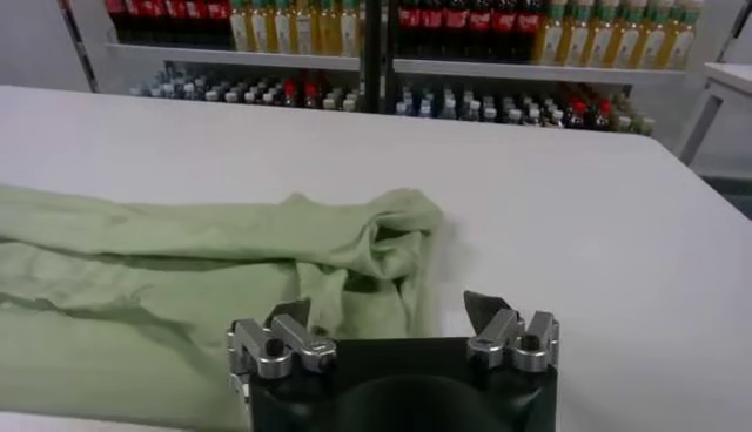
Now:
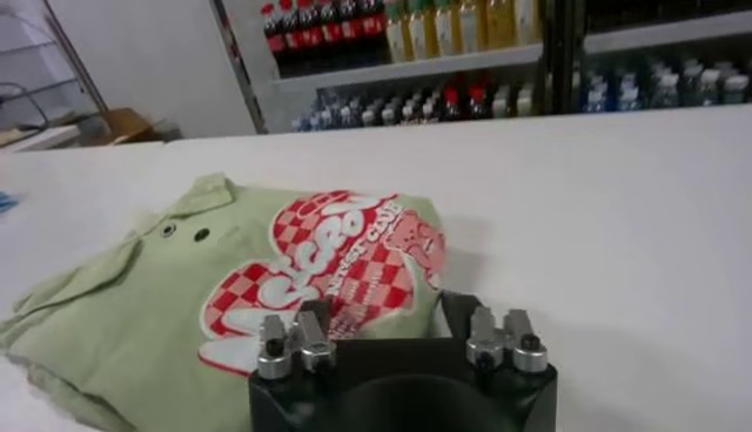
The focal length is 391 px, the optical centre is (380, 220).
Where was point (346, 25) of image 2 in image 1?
[191, 4]
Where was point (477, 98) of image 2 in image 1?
[312, 94]
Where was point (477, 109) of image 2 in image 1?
[310, 104]
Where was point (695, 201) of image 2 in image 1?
[347, 163]
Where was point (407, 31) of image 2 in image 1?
[250, 23]
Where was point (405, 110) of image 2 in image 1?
[248, 95]
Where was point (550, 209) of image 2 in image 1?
[268, 162]
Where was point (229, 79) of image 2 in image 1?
[59, 30]
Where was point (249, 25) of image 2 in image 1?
out of view
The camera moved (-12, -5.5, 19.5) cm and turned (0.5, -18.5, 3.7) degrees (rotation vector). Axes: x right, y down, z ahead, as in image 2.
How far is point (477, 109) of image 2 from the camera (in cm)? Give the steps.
Same point in image 1: (310, 104)
Lens distortion: small
Corrected for the turn = (310, 104) rotated by (-0.5, 18.5, -3.7) degrees = (430, 109)
Disparity in x = 430 - 477 = -47 px
Pixels from centre = 430 - 380 = 50 px
Depth = (focal length * move right - pixels from centre * move ahead) / disparity = (391 * (-12) - 50 * 19.5) / (-47) = (-4692 - 975) / (-47) = -5667 / (-47) = 120.6 cm
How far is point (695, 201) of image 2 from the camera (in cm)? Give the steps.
Same point in image 1: (347, 163)
Lens distortion: small
Corrected for the turn = (347, 163) rotated by (-0.5, 18.5, -3.7) degrees = (471, 163)
Disparity in x = 471 - 695 = -224 px
Pixels from centre = 471 - 380 = 91 px
Depth = (focal length * move right - pixels from centre * move ahead) / disparity = (391 * (-12) - 91 * 19.5) / (-224) = (-4692 - 1774.5) / (-224) = -6466.5 / (-224) = 28.9 cm
